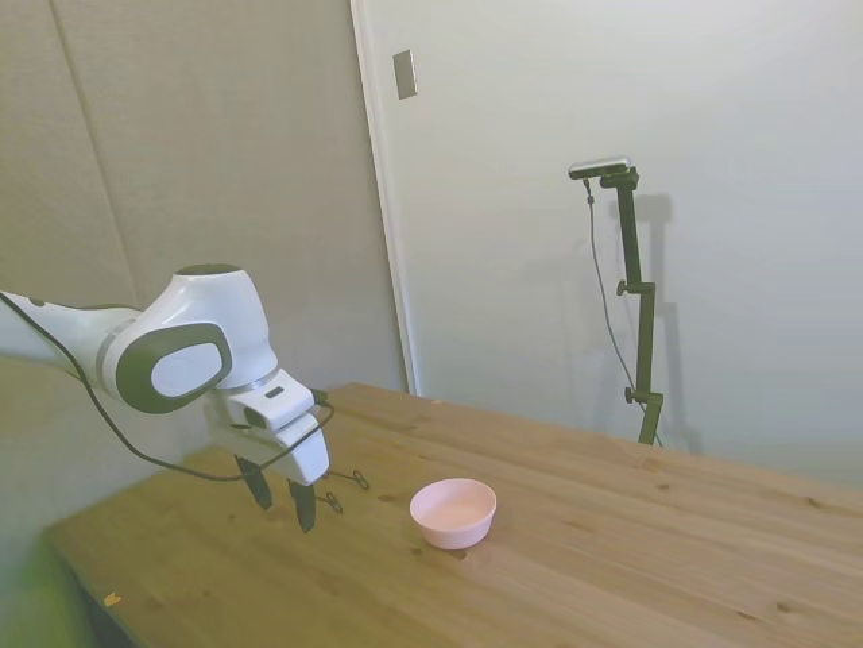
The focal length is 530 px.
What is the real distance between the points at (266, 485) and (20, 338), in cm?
34.2
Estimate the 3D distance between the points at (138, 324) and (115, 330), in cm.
3.2
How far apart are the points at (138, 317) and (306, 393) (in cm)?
19.2
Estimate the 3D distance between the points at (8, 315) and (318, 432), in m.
0.320
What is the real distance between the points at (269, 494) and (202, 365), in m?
0.277
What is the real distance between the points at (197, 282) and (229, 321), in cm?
5.2
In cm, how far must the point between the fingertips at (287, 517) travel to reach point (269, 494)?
4.5
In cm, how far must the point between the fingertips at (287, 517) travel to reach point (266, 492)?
4.8
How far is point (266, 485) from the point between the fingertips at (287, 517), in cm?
5.4
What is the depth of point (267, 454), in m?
0.634
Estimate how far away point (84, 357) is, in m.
0.549
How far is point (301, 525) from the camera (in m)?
0.669
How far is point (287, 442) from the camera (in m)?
0.581
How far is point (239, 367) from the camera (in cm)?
58.5
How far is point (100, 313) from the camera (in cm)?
57.6
